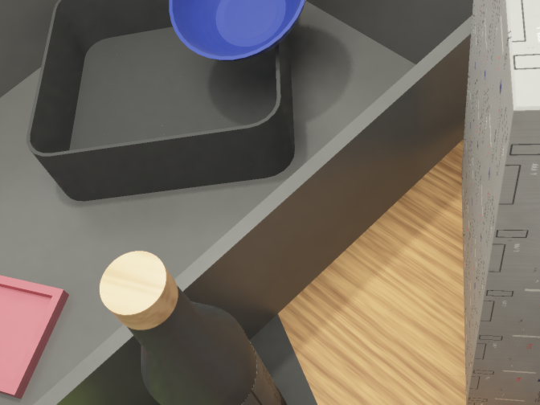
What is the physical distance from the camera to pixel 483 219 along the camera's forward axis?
320 millimetres

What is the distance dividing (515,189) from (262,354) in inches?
12.13

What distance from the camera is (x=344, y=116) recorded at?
0.609m

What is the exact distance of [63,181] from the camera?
58.8 centimetres

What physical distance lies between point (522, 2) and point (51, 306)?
17.32 inches

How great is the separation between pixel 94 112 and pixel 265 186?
200 millimetres

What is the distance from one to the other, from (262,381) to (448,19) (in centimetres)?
32.1

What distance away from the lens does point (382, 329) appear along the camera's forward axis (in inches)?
19.81

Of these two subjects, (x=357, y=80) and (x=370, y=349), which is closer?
(x=370, y=349)

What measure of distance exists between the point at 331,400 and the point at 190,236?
0.179 metres

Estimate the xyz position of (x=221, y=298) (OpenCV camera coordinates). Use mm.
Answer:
(-32, 63, 451)

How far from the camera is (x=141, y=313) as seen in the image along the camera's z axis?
0.938ft

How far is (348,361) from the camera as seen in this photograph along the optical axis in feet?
1.625

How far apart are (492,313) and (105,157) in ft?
1.127

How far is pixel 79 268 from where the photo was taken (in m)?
0.577

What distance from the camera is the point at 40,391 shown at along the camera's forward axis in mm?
524

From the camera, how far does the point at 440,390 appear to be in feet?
1.551

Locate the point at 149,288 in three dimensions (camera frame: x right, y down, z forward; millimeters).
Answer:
(-51, 36, 290)

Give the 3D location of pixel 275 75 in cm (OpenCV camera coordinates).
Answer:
(0.5, -11.8, 64.5)
